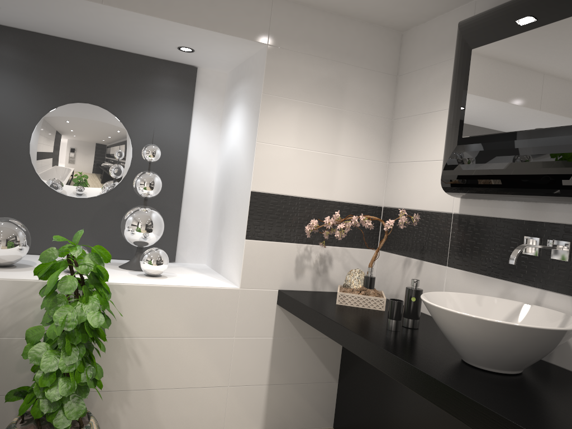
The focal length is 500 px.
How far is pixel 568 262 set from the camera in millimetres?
1945

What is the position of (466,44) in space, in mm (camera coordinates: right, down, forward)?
(819, -695, 2244)

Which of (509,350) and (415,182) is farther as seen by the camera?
(415,182)

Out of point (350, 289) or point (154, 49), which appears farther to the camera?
point (154, 49)

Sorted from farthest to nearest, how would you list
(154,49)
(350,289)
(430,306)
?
(154,49) → (350,289) → (430,306)

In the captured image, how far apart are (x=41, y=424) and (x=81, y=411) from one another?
0.18 m

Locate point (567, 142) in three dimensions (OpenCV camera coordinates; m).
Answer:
(0.98, -0.20, 1.72)

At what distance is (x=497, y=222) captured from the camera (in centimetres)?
230

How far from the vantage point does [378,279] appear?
3.13 metres

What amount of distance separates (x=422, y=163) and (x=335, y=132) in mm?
548

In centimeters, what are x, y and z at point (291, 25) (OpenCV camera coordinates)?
(3, -100, 288)

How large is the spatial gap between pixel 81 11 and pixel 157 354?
1.87m

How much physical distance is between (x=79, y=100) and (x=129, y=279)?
50.9 inches

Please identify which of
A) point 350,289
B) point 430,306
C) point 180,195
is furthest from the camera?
point 180,195

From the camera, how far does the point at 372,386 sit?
274cm

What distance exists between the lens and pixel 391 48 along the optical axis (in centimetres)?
315

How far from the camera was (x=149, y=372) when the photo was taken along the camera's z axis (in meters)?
2.64

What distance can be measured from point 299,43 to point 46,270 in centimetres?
182

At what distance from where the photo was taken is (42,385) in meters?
2.10

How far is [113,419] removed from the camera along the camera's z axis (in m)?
2.58

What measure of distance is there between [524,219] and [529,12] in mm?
858

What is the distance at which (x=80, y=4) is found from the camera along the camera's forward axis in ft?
8.26

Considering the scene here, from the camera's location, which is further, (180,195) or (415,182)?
(180,195)
